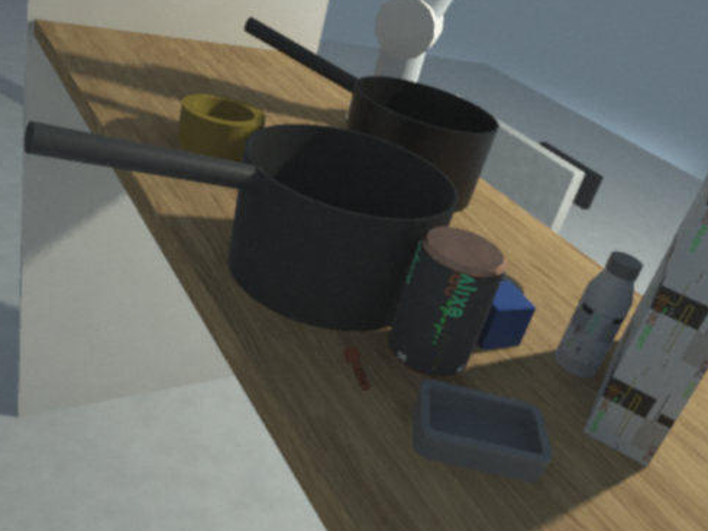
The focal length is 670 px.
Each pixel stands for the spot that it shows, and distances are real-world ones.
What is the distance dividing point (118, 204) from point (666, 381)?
1.167 meters

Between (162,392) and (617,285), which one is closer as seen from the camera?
(617,285)

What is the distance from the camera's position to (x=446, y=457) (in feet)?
1.562

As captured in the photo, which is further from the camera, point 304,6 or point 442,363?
point 304,6

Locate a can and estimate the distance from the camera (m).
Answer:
[446,301], 0.521 m

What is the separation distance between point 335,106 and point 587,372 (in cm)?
70.0

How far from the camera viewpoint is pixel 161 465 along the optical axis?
5.036ft

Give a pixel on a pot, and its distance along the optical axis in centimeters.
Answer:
[293, 230], 54.6 centimeters

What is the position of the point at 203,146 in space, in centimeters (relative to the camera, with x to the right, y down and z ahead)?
(-18.2, -14.5, 82.5)

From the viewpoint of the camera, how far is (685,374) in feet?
1.592

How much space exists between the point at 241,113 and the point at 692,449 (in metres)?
0.658

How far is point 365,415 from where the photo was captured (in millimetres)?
502

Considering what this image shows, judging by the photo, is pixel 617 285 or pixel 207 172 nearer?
pixel 207 172

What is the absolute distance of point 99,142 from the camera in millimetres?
474

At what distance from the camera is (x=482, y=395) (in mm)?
520

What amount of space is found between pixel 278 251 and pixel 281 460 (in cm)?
116.9

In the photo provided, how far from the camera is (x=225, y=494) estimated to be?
1506 mm

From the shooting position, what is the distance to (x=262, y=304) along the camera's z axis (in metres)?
0.593

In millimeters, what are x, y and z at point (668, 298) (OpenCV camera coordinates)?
(231, 25, 474)
